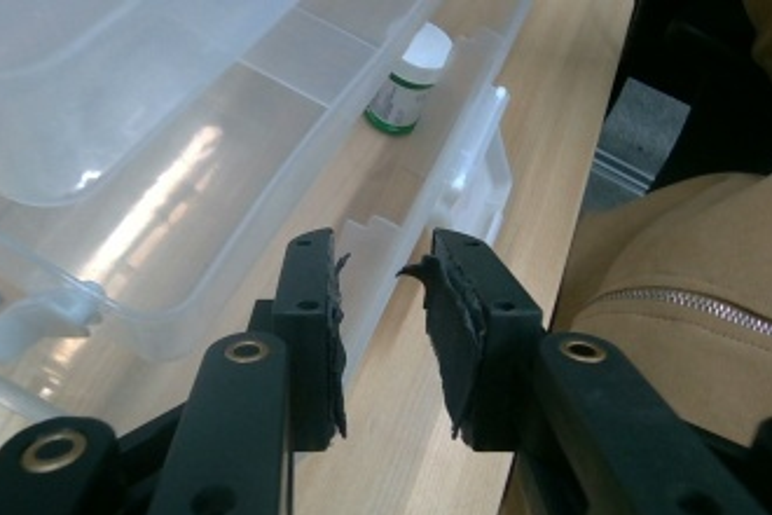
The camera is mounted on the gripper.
Measured end to end, the small bottle is approximately 6.3 centimetres.
The breadth of the small bottle is about 2.5 centimetres.
From where the picture was taken, the small bottle is about 28.4 centimetres away.
